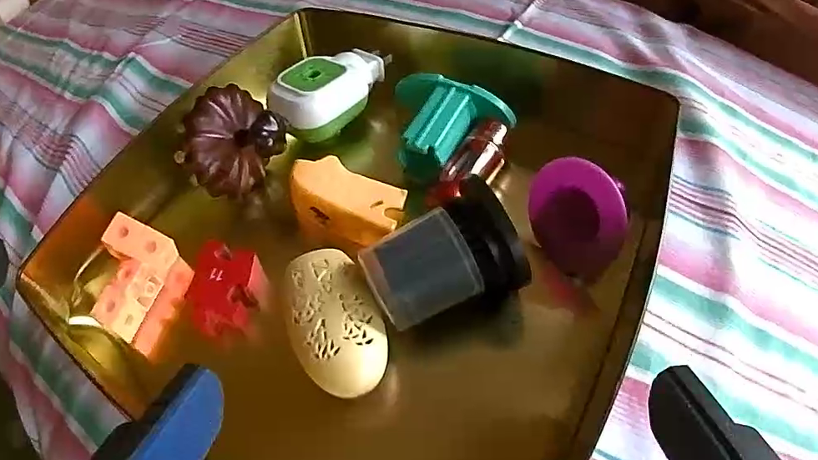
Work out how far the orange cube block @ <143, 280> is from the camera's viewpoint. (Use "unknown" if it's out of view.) around 22.9 centimetres
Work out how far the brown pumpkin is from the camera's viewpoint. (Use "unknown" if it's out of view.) around 25.7 centimetres
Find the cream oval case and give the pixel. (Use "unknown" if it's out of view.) <334, 320>
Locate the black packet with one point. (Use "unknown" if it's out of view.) unknown
